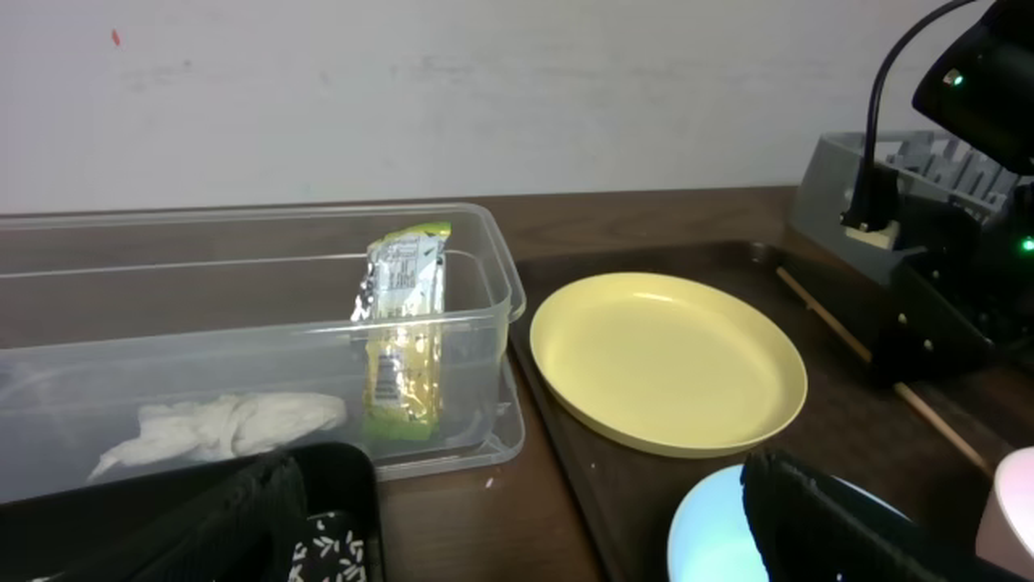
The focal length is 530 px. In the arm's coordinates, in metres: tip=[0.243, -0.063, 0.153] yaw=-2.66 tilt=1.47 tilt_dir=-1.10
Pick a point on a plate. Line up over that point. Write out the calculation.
Plate: at (672, 369)
Where the gripper would land: below the image
Offset right in the image: about 0.118 m
Offset up in the image: about 0.218 m
Image right, in the arm's axes = (cos(yaw), sin(yaw)) = (cos(-2.66), sin(-2.66)) = (-0.886, -0.463)
Image up, in the arm's axes = (-sin(yaw), cos(yaw)) = (0.463, -0.886)
Move = offset right * image right + offset up * image up = 0.118 * (-0.886, -0.463) + 0.218 * (0.463, -0.886) = (-0.004, -0.248) m
New position = tip + move = (0.243, -0.063) + (-0.004, -0.248) = (0.239, -0.311) m
Distance to move = sqrt((-0.004)^2 + (-0.248)^2) = 0.248 m
Lined up before the move (within 0.02 m)? 0.248 >= 0.02, so no
